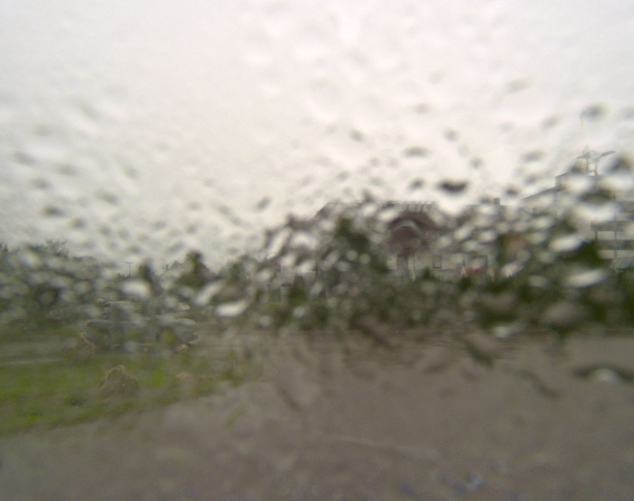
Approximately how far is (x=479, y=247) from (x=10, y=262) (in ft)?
141

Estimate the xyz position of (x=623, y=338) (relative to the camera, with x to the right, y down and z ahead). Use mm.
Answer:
(15723, 4545, 23029)

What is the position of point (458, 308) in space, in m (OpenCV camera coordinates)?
(7.83, 3.27, 24.80)

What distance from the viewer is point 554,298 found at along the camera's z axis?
2387 centimetres

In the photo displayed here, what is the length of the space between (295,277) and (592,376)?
32.7 meters

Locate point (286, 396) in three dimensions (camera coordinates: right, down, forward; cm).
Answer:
(-52, 258, 778)

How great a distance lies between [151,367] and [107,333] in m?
6.69

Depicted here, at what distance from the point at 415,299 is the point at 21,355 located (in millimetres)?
18982

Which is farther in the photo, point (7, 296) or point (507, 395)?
point (7, 296)

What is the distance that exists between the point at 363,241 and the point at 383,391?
22.2 metres

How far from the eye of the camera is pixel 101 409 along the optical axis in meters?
6.57

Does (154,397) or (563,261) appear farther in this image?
(563,261)

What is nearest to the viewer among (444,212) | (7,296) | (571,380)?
(571,380)

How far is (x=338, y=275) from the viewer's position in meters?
31.4

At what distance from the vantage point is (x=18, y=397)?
809 cm

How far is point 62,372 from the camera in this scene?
42.2 feet

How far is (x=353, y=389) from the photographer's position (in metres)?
8.24

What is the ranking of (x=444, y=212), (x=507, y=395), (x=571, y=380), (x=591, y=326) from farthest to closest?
1. (x=444, y=212)
2. (x=591, y=326)
3. (x=571, y=380)
4. (x=507, y=395)

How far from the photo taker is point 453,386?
837cm

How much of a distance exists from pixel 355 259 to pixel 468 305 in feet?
26.4

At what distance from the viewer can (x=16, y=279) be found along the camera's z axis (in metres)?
30.3

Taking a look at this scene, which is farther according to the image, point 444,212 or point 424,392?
point 444,212

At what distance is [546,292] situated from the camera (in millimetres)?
24025
